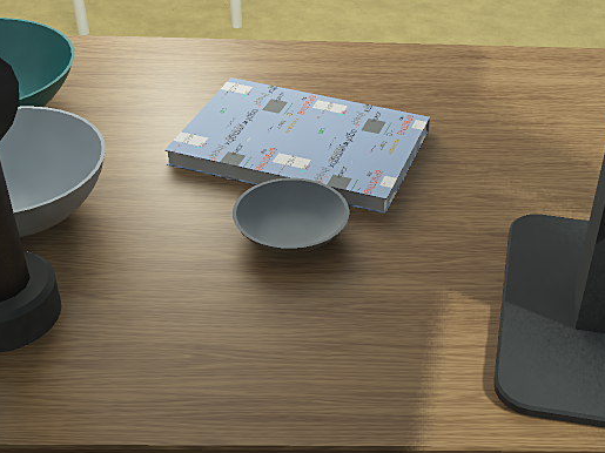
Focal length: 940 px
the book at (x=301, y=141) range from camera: 859 mm.
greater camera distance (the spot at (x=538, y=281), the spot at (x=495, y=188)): The spot at (x=495, y=188).
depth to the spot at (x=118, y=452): 612 mm.
